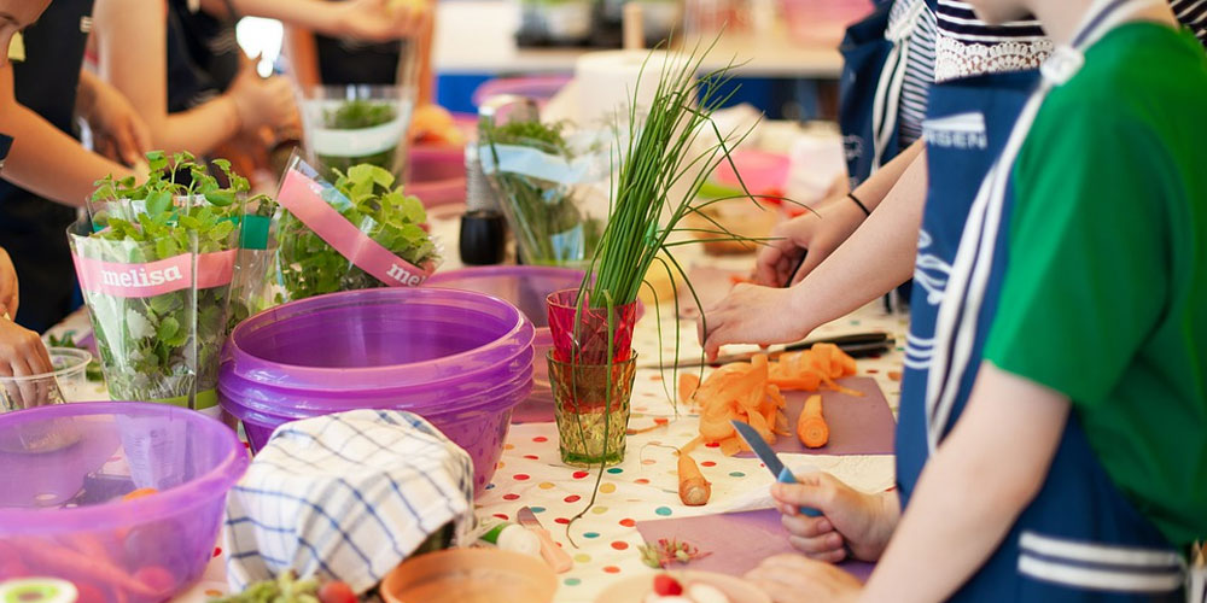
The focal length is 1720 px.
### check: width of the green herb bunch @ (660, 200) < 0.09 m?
No.

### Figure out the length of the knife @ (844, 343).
0.25 m.

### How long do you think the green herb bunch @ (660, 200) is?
0.40 m.

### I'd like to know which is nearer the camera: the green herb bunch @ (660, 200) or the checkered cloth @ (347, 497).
The checkered cloth.

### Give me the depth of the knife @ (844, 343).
1.66 m.

